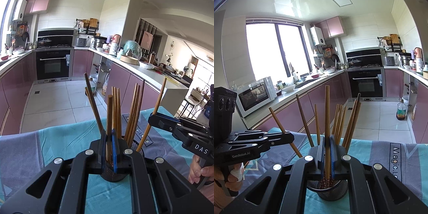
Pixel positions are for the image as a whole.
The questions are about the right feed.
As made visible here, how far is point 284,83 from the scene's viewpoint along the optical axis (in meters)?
1.52

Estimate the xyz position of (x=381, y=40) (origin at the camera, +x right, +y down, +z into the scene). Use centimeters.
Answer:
(144.9, -169.7, 177.7)

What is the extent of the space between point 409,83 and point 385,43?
4.628 feet

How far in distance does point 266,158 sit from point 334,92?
5.172 feet

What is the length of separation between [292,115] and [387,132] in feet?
4.14

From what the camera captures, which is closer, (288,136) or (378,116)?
(288,136)

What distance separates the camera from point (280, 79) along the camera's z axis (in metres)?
1.60

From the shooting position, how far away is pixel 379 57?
1.92m

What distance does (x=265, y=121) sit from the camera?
0.70m

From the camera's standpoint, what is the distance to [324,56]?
238.4 centimetres

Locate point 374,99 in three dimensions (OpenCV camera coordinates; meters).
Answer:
(1.239, -0.186, 2.106)

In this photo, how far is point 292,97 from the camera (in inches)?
37.69

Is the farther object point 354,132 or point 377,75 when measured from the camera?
point 377,75

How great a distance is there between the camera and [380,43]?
1.83m

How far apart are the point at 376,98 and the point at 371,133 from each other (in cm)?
112.9

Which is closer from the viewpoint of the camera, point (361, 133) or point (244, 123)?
point (244, 123)

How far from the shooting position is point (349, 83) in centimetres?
224.9
